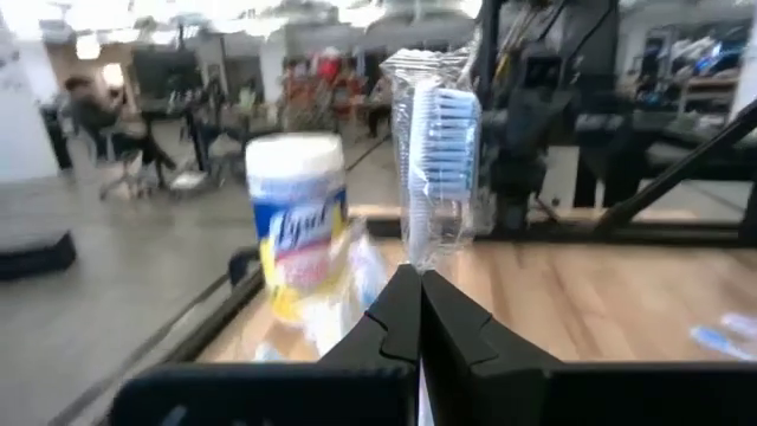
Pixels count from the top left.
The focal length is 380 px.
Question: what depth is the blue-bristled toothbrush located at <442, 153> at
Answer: approximately 3.5 inches

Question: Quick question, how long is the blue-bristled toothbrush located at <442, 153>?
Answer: approximately 1.5 inches

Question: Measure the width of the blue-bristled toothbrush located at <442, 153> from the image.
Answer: approximately 0.6 inches

